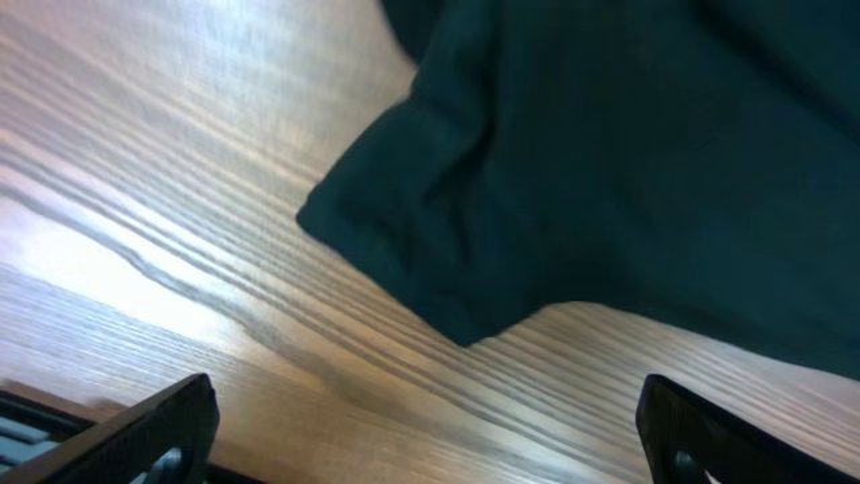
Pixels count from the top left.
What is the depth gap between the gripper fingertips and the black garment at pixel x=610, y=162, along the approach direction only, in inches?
That'd be 7 inches.

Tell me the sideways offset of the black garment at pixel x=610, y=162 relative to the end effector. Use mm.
About 111 millimeters to the right.

